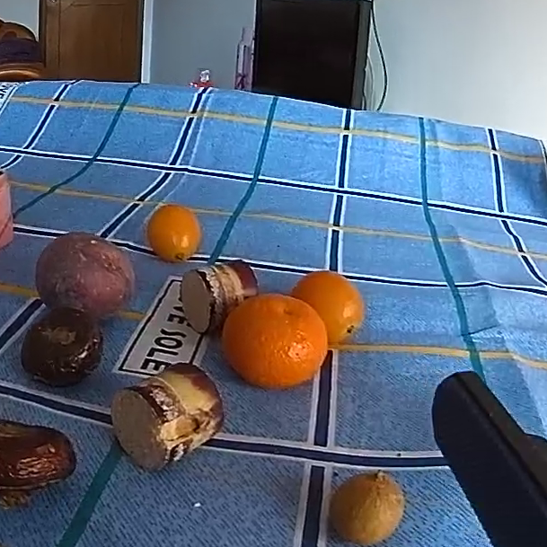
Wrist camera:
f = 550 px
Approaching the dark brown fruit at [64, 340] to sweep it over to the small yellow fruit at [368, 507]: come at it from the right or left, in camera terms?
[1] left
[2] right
1
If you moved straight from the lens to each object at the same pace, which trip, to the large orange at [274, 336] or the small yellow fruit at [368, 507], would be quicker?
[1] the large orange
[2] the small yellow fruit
2
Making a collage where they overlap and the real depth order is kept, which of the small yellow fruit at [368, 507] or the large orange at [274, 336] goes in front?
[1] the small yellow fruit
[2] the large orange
1
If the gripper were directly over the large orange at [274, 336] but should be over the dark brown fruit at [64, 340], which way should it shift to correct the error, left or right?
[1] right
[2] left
2
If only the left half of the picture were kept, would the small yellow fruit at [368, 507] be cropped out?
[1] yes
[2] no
1
